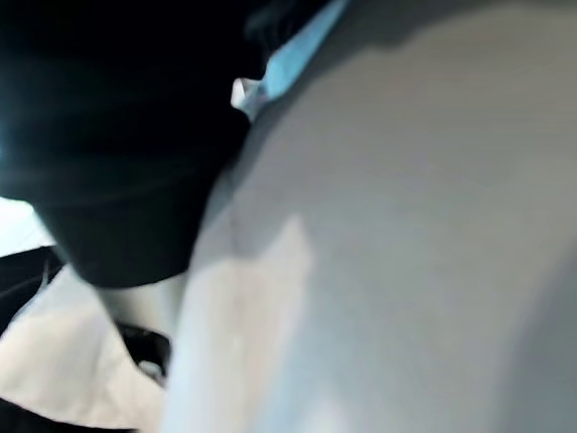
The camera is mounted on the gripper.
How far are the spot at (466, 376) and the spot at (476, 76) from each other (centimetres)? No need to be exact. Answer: 8 centimetres
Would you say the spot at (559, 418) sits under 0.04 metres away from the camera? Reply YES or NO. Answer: NO
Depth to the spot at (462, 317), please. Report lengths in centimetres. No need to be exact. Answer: 7 centimetres
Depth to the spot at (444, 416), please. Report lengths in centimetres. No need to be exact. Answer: 6 centimetres
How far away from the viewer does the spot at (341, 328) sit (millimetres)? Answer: 77 millimetres
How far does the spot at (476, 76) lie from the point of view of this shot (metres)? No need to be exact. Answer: 0.08 metres
